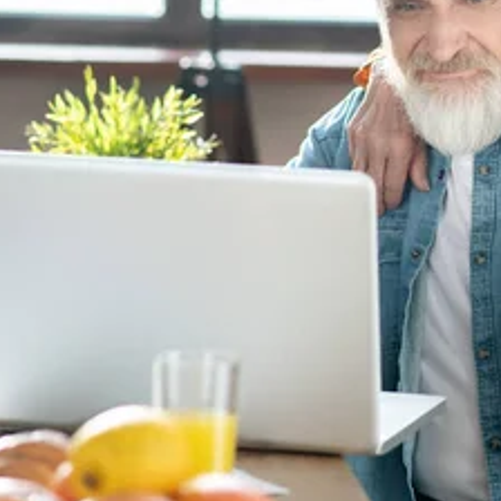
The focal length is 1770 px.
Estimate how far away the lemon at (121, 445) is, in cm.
107.5
